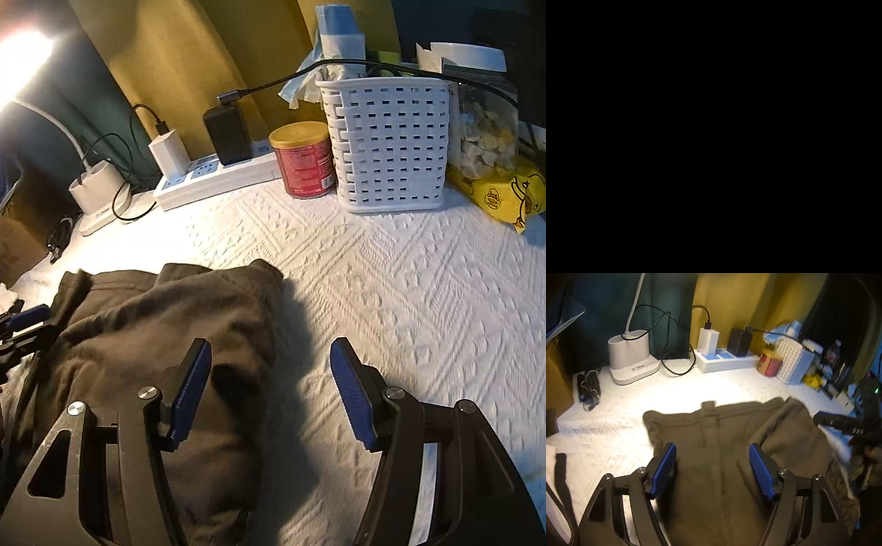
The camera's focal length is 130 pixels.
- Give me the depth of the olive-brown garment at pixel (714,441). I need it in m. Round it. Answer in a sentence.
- In this image, the depth of the olive-brown garment at pixel (714,441) is roughly 0.14 m.
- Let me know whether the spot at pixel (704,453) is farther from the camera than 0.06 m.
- Yes.
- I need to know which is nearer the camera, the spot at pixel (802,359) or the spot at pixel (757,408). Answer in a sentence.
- Between the spot at pixel (757,408) and the spot at pixel (802,359), the nearer to the camera turns out to be the spot at pixel (757,408).
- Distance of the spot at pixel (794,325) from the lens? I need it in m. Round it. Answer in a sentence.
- Relative to the camera, the spot at pixel (794,325) sits at a depth of 0.22 m.
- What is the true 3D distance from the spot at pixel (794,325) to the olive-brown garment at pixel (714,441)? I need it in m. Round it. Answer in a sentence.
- The direct distance between the spot at pixel (794,325) and the olive-brown garment at pixel (714,441) works out to 0.34 m.
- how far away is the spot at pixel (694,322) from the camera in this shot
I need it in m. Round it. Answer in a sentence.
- From the viewpoint of this photo, the spot at pixel (694,322) is 0.22 m away.
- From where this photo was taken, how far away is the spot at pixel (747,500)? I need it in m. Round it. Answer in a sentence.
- The distance between the lens and the spot at pixel (747,500) is 0.11 m.
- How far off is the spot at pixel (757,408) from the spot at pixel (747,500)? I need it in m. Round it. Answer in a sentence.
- The direct distance between the spot at pixel (747,500) and the spot at pixel (757,408) works out to 0.13 m.
